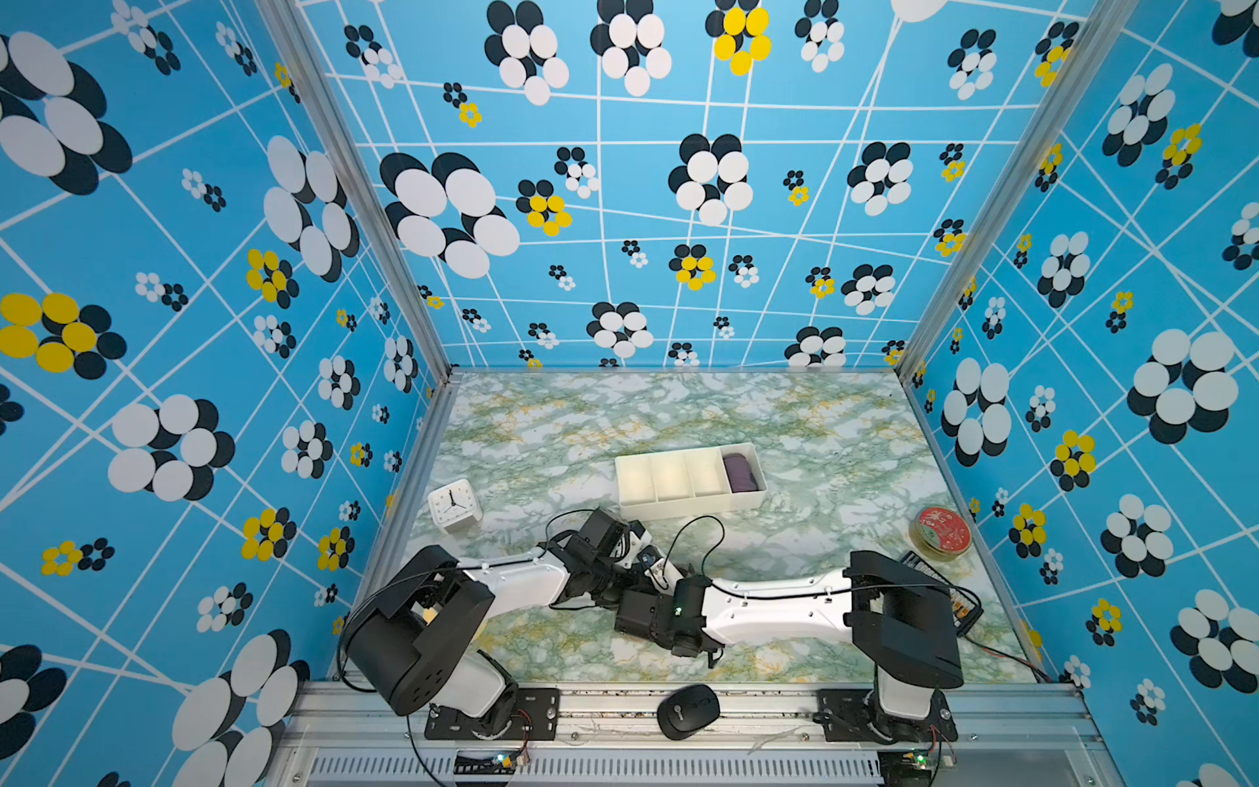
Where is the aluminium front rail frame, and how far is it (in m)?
(330, 734), 0.738 m
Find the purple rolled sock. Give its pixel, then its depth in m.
(739, 473), 0.970 m
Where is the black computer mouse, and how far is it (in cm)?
(682, 711), 73.2 cm
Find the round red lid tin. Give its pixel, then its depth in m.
(938, 533), 0.903 m
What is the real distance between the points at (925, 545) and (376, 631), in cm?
89.4
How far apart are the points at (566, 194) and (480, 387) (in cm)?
51.4
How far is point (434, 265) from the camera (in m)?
1.035
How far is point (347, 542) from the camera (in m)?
0.897
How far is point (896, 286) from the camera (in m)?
1.080
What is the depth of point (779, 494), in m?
0.998
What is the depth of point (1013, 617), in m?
0.886
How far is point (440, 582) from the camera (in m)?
0.502
